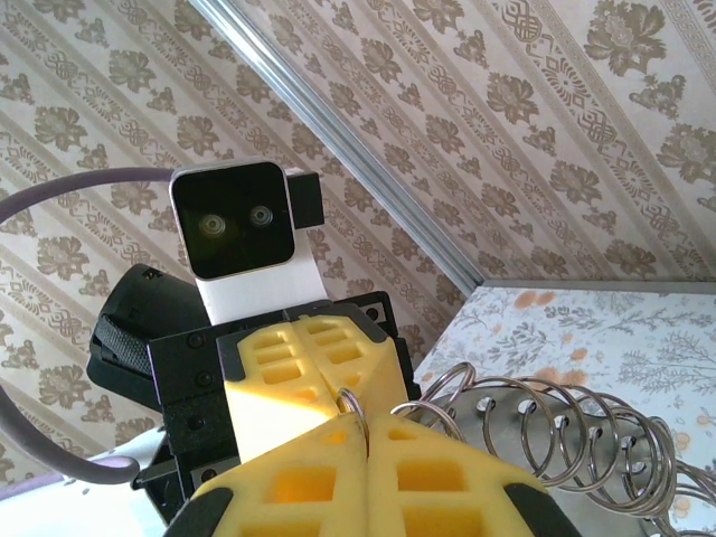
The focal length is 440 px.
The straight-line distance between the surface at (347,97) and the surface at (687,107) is 0.484m.
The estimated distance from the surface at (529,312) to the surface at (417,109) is 0.356m.
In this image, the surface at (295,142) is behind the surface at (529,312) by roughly 0.109m.
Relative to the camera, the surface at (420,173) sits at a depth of 0.760m.
